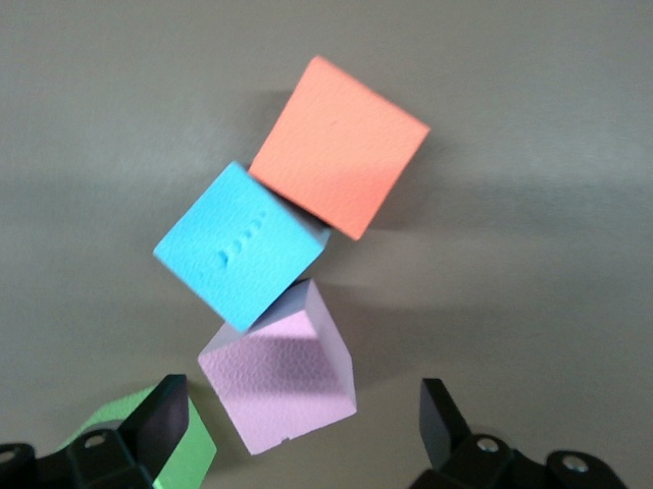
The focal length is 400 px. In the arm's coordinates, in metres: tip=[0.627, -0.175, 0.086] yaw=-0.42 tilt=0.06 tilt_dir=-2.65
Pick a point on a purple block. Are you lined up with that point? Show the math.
Purple block: pixel (280, 377)
Where the gripper would land: (310, 368)
Offset right in the image ≈ -0.015 m
Offset up in the image ≈ -0.005 m
Image right, in the arm's axes = (cos(yaw), sin(yaw)) = (cos(-0.42), sin(-0.42)) = (0.913, -0.408)
Image up, in the arm's axes = (-sin(yaw), cos(yaw)) = (0.408, 0.913)
Move = offset right × image right + offset up × image up = -0.015 × (0.913, -0.408) + (-0.005) × (0.408, 0.913) = (-0.016, 0.002) m
Goal = tip + move = (0.627, -0.175) + (-0.016, 0.002) = (0.611, -0.173) m
Length of the move = √((-0.016)² + 0.002²) = 0.016 m
Lined up (within 0.02 m)? 0.016 < 0.02, so yes
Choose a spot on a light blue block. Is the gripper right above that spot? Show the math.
Light blue block: pixel (241, 245)
Where the gripper would land: (310, 368)
Offset right in the image ≈ -0.032 m
Offset up in the image ≈ 0.061 m
Image right, in the arm's axes = (cos(yaw), sin(yaw)) = (cos(-0.42), sin(-0.42)) = (0.913, -0.408)
Image up, in the arm's axes = (-sin(yaw), cos(yaw)) = (0.408, 0.913)
Move = offset right × image right + offset up × image up = -0.032 × (0.913, -0.408) + 0.061 × (0.408, 0.913) = (-0.004, 0.069) m
Goal = tip + move = (0.627, -0.175) + (-0.004, 0.069) = (0.623, -0.106) m
Length of the move = √((-0.004)² + 0.069²) = 0.069 m
Lined up (within 0.02 m)? 0.069 ≥ 0.02, so no
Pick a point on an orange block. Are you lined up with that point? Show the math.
Orange block: pixel (339, 147)
Where the gripper would land: (310, 368)
Offset right in the image ≈ 0.015 m
Offset up in the image ≈ 0.105 m
Image right, in the arm's axes = (cos(yaw), sin(yaw)) = (cos(-0.42), sin(-0.42)) = (0.913, -0.408)
Image up, in the arm's axes = (-sin(yaw), cos(yaw)) = (0.408, 0.913)
Move = offset right × image right + offset up × image up = 0.015 × (0.913, -0.408) + 0.105 × (0.408, 0.913) = (0.057, 0.090) m
Goal = tip + move = (0.627, -0.175) + (0.057, 0.090) = (0.684, -0.085) m
Length of the move = √(0.057² + 0.090²) = 0.107 m
Lined up (within 0.02 m)? 0.107 ≥ 0.02, so no
